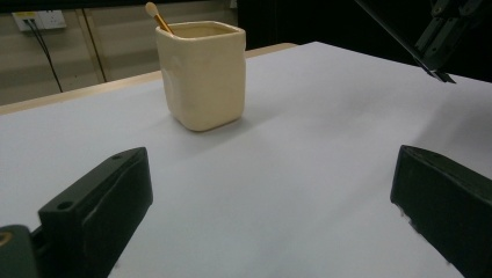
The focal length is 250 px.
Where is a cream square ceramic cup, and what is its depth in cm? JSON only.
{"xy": [202, 60], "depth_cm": 25.1}
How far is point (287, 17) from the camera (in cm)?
141.5
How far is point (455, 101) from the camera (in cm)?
39.2
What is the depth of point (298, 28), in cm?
137.9
